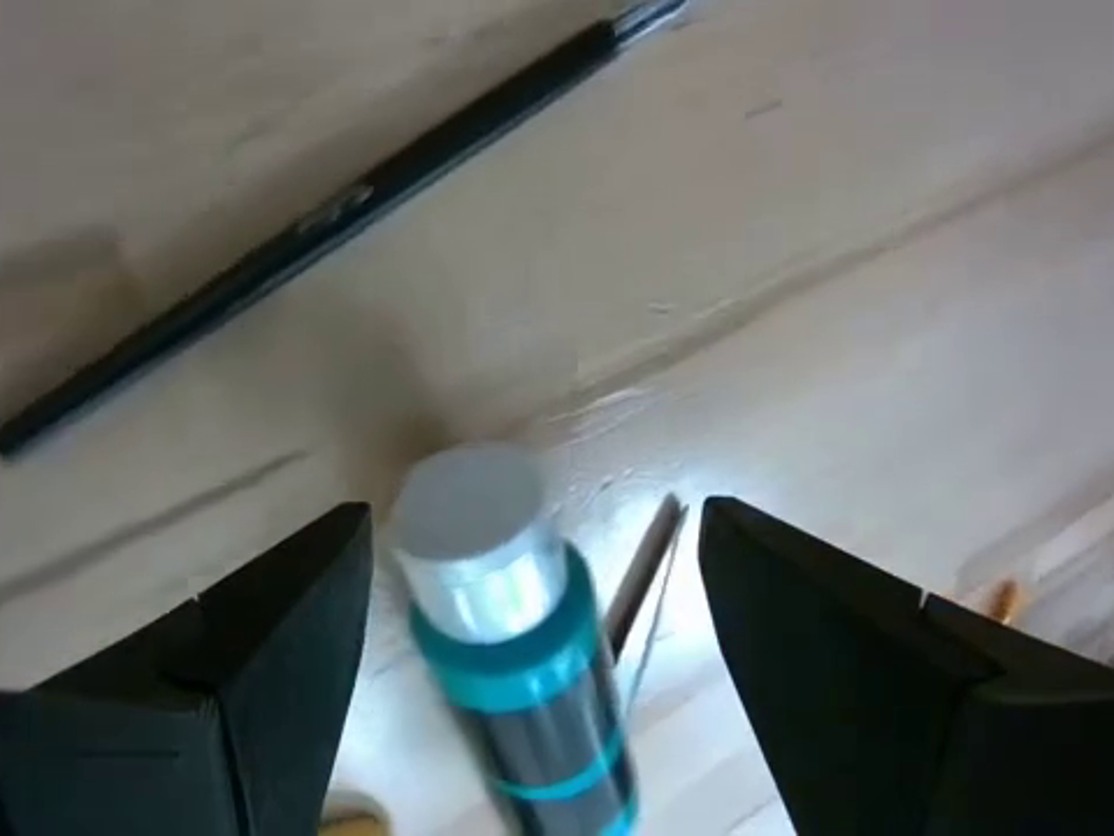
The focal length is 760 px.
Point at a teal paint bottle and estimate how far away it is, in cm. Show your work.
Position in the image: (502, 616)
Edge pixels: (429, 666), (599, 628)
Size in pixels = √((599 - 429)² + (666 - 628)²) = 174 px
Real size ≈ 2.8 cm
Distance from the camera = focal length · real size / size in pixels = 760 · 2.8 / 174 = 12.2 cm
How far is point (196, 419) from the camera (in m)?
0.111
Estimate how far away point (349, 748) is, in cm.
15.7
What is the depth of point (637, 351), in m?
0.148
